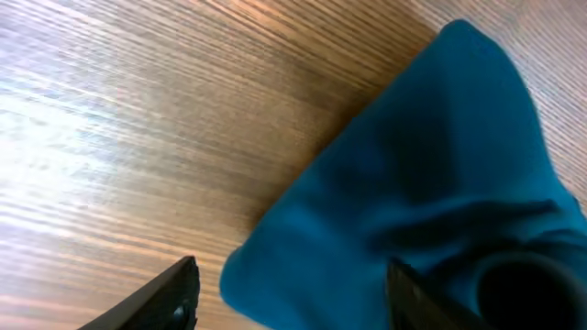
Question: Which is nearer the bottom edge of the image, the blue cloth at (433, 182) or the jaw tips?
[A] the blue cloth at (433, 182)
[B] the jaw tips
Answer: B

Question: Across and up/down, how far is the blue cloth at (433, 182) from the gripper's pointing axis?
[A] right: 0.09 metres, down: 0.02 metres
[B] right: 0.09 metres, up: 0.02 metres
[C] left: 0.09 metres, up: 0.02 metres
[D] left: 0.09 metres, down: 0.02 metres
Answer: A

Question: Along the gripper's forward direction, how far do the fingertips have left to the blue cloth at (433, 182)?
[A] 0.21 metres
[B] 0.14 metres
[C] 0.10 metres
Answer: C

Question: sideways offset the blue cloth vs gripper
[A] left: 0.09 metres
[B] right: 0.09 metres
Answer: B

